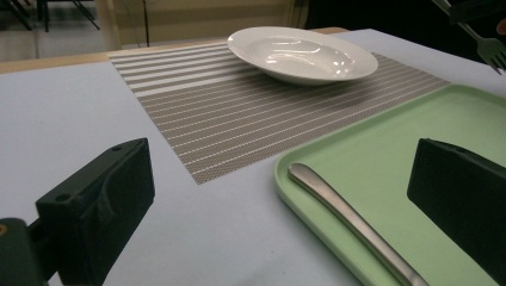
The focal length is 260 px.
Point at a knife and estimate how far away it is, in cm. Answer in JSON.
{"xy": [302, 175], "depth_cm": 20.1}
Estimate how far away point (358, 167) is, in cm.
22.6
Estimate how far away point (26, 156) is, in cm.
20.2
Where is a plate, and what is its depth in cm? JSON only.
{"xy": [306, 57], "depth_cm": 42.6}
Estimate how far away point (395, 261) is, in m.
0.151
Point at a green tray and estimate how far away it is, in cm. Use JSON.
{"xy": [361, 157], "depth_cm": 23.7}
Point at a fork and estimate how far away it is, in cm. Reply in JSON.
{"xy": [491, 47], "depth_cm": 33.5}
